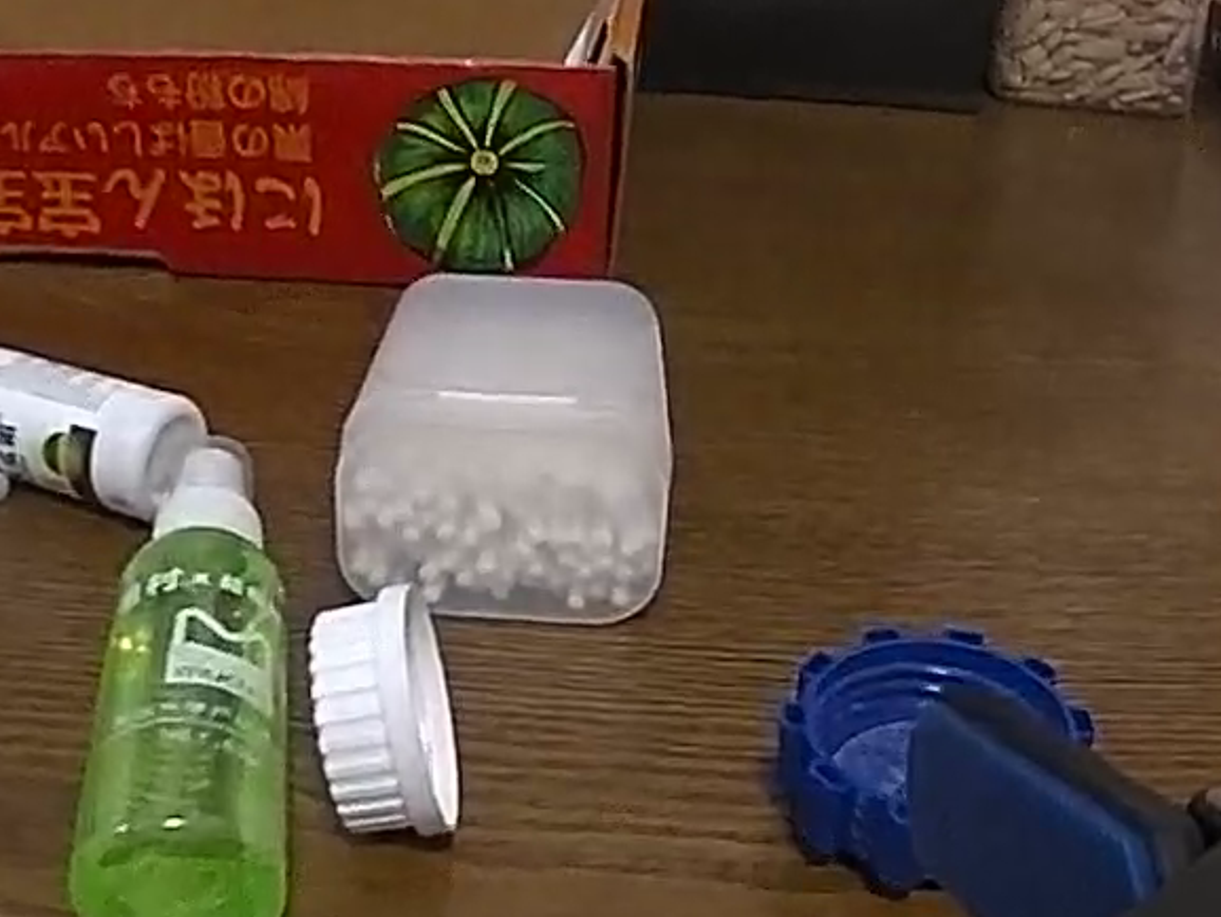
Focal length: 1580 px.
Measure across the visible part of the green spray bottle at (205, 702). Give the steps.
Actual size ≈ 3.0 cm
Endpoints: (98, 702), (284, 702)
Size in the image = 284 − 98 = 186 px
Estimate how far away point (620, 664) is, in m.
0.296
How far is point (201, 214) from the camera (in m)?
0.458
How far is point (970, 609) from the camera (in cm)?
31.0
